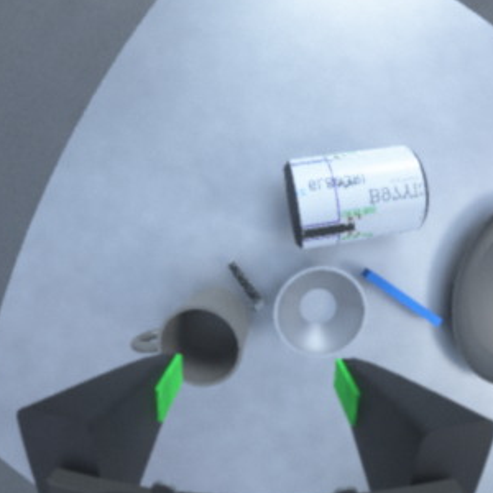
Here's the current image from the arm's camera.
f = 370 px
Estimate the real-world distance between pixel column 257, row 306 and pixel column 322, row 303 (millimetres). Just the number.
63
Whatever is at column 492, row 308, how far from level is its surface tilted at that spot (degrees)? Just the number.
0
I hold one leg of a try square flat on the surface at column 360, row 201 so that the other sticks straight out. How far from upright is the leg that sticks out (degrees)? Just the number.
9
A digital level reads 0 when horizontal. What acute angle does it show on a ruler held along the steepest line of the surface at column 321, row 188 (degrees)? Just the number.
13
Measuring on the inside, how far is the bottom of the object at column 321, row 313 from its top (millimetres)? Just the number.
26
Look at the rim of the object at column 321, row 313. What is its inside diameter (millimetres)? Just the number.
78
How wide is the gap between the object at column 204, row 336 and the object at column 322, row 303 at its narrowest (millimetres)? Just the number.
25
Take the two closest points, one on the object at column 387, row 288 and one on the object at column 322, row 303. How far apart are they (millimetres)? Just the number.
12
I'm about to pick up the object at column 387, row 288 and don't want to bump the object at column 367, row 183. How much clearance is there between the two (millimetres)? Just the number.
32
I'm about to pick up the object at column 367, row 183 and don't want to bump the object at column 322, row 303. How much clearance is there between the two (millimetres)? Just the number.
18
